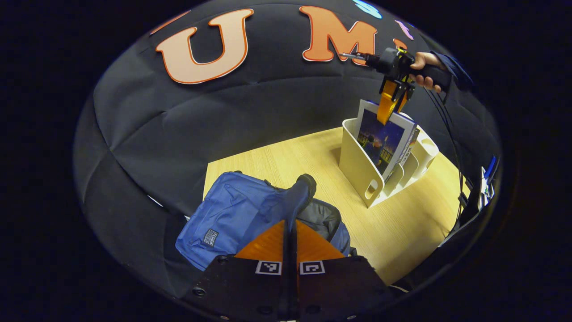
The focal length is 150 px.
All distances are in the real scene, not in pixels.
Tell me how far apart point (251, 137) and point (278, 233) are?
568 mm

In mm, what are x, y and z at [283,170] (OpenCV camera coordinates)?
(-1, 29, 554)

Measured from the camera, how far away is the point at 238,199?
1.168 ft

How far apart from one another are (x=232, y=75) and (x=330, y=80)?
379 millimetres

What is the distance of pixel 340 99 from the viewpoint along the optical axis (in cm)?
56.3

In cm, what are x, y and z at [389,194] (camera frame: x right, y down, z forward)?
(34.5, 11.6, 37.0)

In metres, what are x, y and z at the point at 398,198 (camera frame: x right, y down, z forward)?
(0.398, 0.137, 0.368)

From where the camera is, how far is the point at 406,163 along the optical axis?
328mm

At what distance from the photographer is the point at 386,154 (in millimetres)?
310

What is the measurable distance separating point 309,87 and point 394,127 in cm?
37.0

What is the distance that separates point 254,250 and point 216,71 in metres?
0.517

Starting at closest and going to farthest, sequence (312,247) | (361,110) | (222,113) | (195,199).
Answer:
(312,247), (361,110), (222,113), (195,199)

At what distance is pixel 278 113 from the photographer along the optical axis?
0.557m

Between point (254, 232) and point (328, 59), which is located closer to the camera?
point (254, 232)

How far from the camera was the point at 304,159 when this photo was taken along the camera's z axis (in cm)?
58.2

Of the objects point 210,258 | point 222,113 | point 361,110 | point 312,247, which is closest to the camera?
point 312,247

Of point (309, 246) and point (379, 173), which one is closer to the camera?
point (309, 246)

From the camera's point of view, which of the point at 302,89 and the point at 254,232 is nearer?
the point at 254,232

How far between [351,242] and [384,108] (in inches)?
15.46

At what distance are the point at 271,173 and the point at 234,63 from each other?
0.473 metres

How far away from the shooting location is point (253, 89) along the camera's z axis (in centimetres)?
43.6

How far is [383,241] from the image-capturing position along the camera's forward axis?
276mm

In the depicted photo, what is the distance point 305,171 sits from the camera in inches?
20.95
